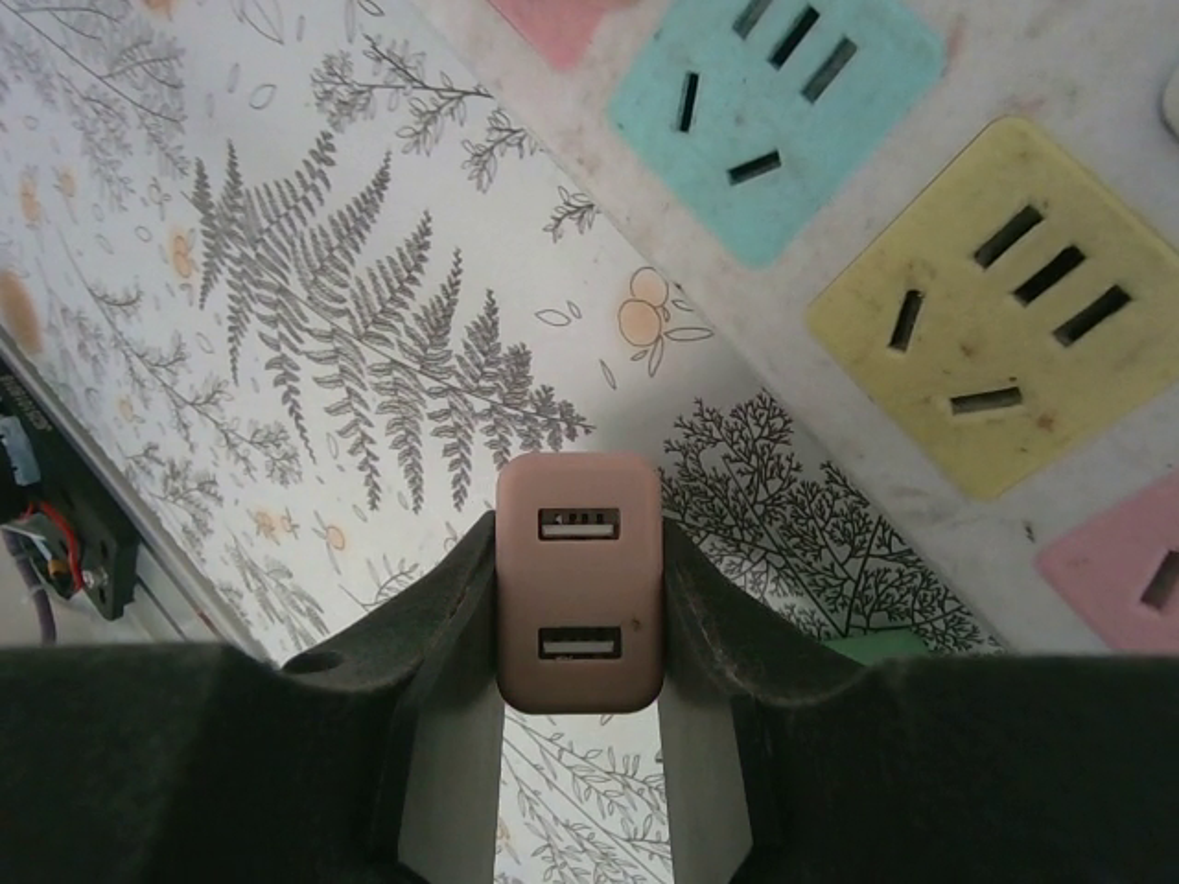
With x counting up from the image's left edge, would assigning the white power strip at pixel <1050, 74>'s x to the dusty-pink plug at pixel <579, 617> by mistake give an x that is too small or too large?
Answer: Too large
In a selfie-style mirrored version of this photo, is the white power strip at pixel <1050, 74> on the left side?
Answer: Yes
If someone wrongly assumed the white power strip at pixel <1050, 74> and the dusty-pink plug at pixel <579, 617> were equally far from the camera, would they underestimate or overestimate how big the dusty-pink plug at pixel <579, 617> is compared with the white power strip at pixel <1050, 74>?
Answer: Underestimate
A gripper starting at the camera moves straight at a fixed speed. Which of the white power strip at pixel <1050, 74> or the dusty-pink plug at pixel <579, 617> takes more time to reach?
Answer: The dusty-pink plug
